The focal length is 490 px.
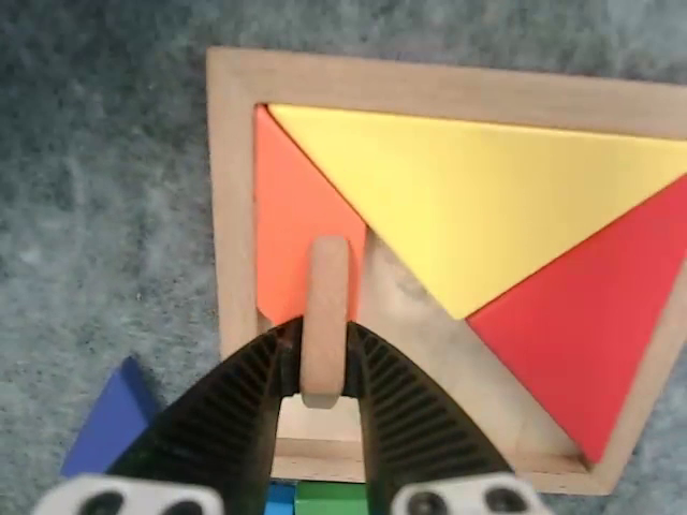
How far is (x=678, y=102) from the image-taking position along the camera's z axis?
11.3 centimetres

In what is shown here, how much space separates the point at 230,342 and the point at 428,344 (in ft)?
0.187

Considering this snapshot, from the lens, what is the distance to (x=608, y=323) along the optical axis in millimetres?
136

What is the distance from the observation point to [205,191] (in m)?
0.123

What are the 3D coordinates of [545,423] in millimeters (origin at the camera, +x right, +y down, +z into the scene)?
(67, 55, 158)

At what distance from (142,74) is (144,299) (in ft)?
0.197

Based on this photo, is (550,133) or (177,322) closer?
(550,133)

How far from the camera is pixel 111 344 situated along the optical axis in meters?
0.142

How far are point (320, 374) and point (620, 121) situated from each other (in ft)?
0.295

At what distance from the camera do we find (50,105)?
4.44 inches

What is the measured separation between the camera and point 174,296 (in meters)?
0.136

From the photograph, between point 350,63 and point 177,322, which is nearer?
point 350,63

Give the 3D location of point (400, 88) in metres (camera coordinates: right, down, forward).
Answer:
(0.014, -0.036, 0.108)

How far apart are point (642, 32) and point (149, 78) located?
113 mm

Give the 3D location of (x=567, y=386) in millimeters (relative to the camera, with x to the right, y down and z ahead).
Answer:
(67, 40, 144)

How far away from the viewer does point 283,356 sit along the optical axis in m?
0.108

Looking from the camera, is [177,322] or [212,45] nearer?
[212,45]

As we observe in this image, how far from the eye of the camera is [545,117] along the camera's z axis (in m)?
0.111

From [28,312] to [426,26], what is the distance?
0.128m

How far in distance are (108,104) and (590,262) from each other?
12.5cm

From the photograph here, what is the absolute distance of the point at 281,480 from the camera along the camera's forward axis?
0.557 feet
